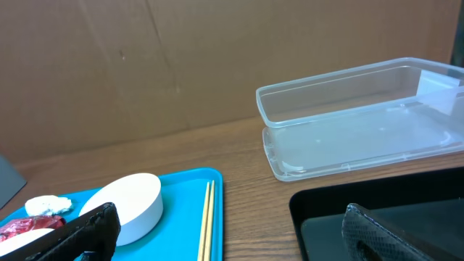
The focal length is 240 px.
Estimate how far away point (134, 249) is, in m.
0.319
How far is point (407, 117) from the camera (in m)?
0.338
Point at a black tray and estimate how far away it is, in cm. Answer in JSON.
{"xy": [432, 185], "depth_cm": 28.0}
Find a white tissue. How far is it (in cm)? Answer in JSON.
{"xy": [48, 205], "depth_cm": 41.7}
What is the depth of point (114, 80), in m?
0.592
